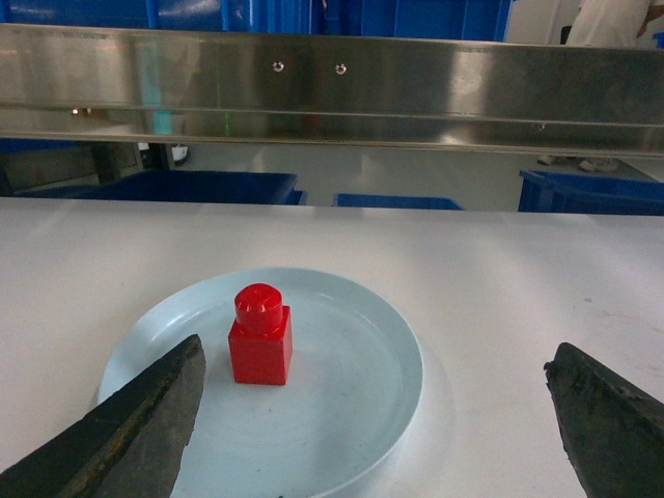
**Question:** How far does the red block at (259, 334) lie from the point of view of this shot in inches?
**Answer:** 9.4 in

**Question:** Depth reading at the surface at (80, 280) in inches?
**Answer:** 13.6 in

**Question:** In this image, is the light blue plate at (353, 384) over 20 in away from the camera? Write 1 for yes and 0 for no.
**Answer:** 0

